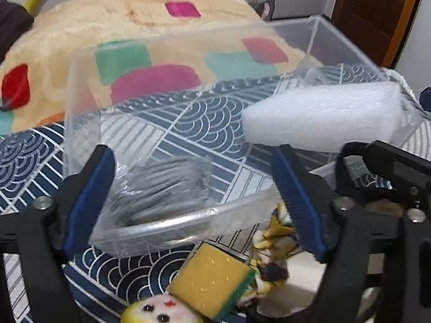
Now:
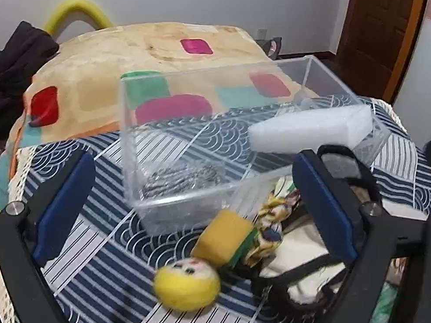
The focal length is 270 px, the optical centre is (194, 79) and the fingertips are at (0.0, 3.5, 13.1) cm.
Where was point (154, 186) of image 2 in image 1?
[121, 194]
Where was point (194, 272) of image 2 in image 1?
[168, 320]
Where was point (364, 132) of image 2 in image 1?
[395, 121]
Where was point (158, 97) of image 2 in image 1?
[138, 69]
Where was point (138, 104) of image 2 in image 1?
[114, 79]
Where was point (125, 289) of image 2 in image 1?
out of view
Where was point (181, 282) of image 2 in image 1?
out of view
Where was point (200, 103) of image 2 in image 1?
[185, 74]
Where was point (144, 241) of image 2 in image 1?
[110, 264]
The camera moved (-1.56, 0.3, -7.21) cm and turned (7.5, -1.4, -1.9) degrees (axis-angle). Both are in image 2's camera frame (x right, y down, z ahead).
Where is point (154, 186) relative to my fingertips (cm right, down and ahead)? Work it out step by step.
Same point in image 1: (121, 194)
Lens distortion: large, but it has little effect on this depth
Without the rotation = (121, 194) rotated by (-7.5, 1.4, 1.9) degrees = (119, 235)
Parallax in y = 235 - 186 = 49 px
Pixels from centre = 235 - 79 = 156 px
Depth = (focal length × move down - pixels from centre × move ahead) / parallax = (270 × 0.3 - 156 × (-7.21)) / 49 = (81 - (-1124.76)) / 49 = 1205.76 / 49 = 24.6 cm
Right of the camera ≈ -3.9 cm
Down from the camera ≈ 10.3 cm
Offset = (right, down, depth) - fingertips = (-3.9, 10.3, 24.6) - (0.0, 3.5, 13.1) = (-3.9, 6.8, 11.5) cm
Would the fingertips close on that exact spot? no
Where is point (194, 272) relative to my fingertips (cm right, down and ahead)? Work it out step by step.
Same point in image 1: (168, 320)
Lens distortion: too large to triangulate
Depth by eye ≈ 15.3 cm
Right of the camera ≈ 0.0 cm
Down from the camera ≈ 13.5 cm
Offset = (right, down, depth) - fingertips = (0.0, 13.5, 15.3) - (0.0, 3.5, 13.1) = (0.0, 10.0, 2.2) cm
Would the fingertips close on that exact spot? no
